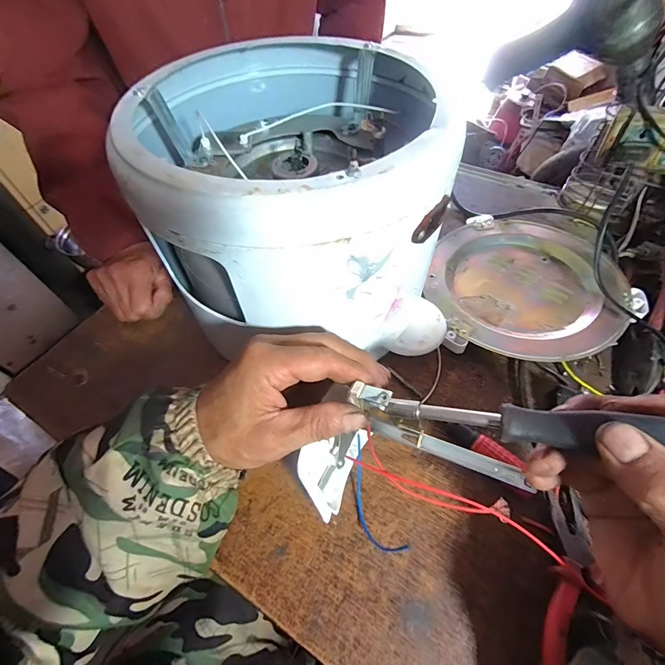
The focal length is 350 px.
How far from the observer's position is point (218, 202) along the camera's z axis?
19.0 cm

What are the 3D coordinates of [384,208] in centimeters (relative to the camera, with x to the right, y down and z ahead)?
(3.0, -7.2, 20.3)

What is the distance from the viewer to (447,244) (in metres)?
0.432

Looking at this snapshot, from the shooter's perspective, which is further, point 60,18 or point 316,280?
point 60,18

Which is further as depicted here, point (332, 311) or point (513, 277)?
point (513, 277)

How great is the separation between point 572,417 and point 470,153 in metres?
2.156

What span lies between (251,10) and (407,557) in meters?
0.646

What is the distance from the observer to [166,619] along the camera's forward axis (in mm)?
445

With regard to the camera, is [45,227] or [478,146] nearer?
[45,227]

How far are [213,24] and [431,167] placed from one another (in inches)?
18.02

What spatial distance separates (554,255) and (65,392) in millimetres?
560

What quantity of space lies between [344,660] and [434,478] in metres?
0.139

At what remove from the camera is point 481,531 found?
0.890 ft

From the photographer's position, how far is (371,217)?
0.202 m

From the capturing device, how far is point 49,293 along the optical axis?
130.0 cm

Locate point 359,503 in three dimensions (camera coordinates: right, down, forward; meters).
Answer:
(0.022, 0.139, 0.283)

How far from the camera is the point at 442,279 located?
404mm

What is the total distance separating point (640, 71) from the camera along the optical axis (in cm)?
36.8

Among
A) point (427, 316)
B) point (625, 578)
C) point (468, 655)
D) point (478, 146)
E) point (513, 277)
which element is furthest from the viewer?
point (478, 146)

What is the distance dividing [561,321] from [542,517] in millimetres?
194

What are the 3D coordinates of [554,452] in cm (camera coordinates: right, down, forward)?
(11.7, 6.3, 18.2)

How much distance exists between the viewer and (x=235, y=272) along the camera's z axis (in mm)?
223

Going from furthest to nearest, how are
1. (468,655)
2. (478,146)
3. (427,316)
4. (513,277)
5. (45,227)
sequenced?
(478,146) > (45,227) > (513,277) > (427,316) > (468,655)
